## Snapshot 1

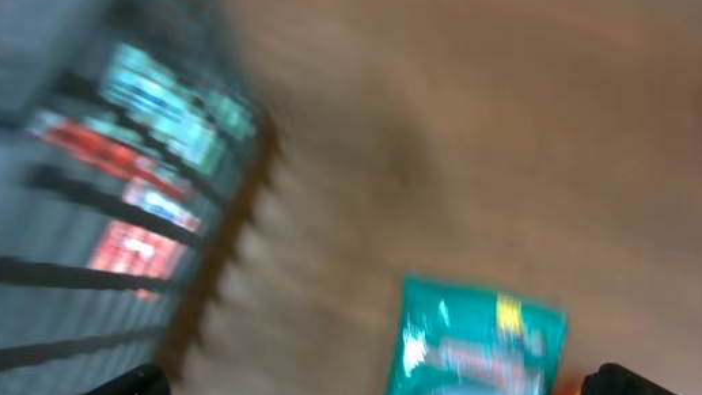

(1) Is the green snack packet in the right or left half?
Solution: right
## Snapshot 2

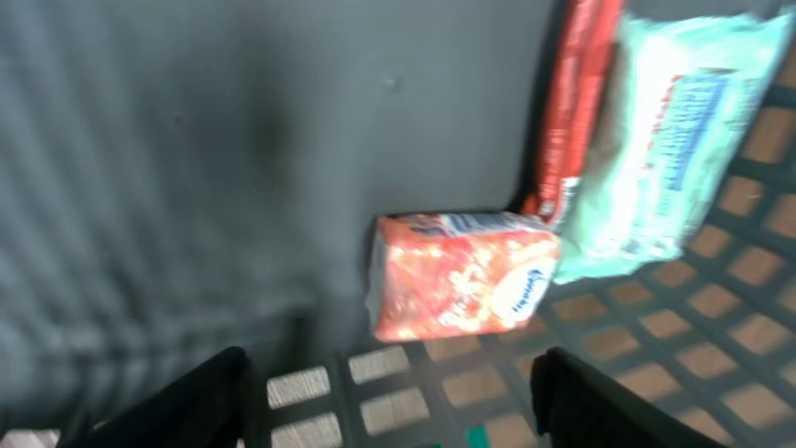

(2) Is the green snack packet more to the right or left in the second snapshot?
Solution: right
